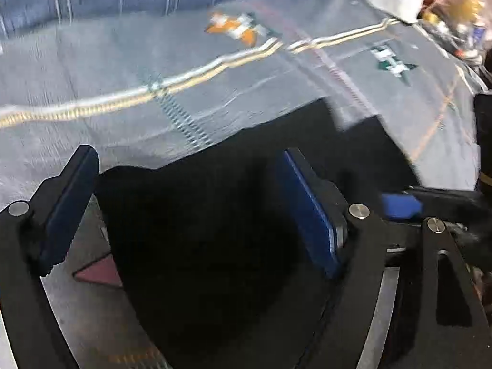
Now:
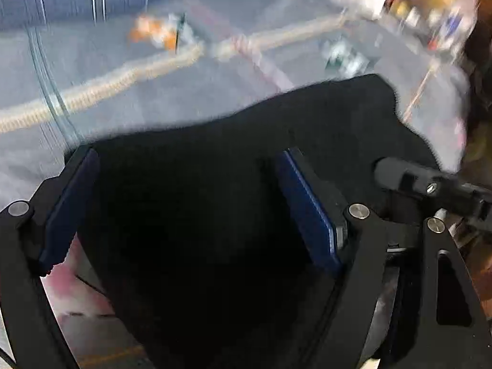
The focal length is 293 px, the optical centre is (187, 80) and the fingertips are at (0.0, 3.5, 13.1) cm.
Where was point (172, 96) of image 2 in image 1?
[260, 83]
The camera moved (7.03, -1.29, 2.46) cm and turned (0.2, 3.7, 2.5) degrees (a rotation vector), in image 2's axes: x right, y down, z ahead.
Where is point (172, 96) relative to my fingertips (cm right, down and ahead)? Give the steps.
Same point in image 1: (260, 83)
Lens distortion: small
Corrected for the turn = (260, 83) rotated by (-0.2, -3.7, -2.5) degrees = (240, 81)
Parallax in x = 240 - 172 = 68 px
Pixels from centre = 240 - 187 = 53 px
Depth = (focal length · move right - pixels from centre · move ahead) / parallax = (293 · 7.03 - 53 · 2.46) / 68 = (2059.79 - 130.38) / 68 = 1929.41 / 68 = 28.4 cm
Right of the camera = (x - centre x) · depth / focal length = (172 - 187) · 28.4 / 293 = -1.5 cm
Down from the camera = (y - centre y) · depth / focal length = (96 - 80) · 28.4 / 293 = 1.6 cm
From the fingertips = (right, down, depth) - fingertips = (-1.5, 1.6, 28.4) - (0.0, 3.5, 13.1) = (-1.5, -1.9, 15.3) cm
Between the fingers? no
